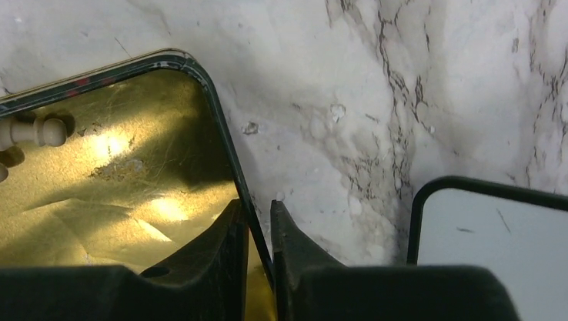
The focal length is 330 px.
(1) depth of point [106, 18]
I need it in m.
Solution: 0.130 m
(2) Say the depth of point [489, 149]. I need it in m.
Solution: 0.208 m
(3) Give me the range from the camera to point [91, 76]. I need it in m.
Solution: 0.135 m
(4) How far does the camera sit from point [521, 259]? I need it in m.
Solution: 0.156 m
